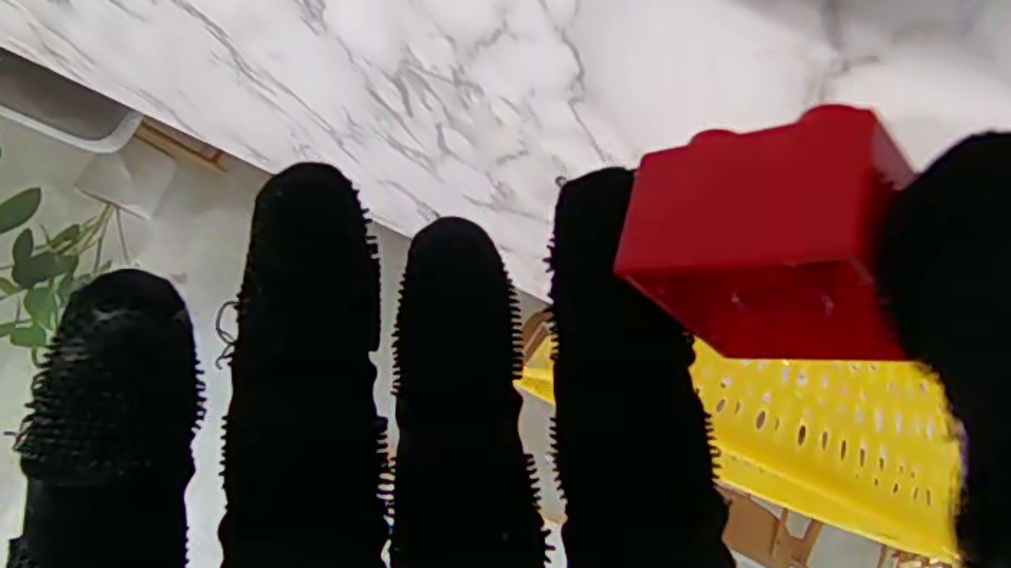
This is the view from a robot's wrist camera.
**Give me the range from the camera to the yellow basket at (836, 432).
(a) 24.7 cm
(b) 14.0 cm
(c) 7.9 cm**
a

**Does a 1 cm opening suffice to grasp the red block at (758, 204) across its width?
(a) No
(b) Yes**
a

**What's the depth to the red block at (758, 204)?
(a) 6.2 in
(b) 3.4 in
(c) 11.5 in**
b

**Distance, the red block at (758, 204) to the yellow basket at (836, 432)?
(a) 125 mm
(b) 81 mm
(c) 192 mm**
c

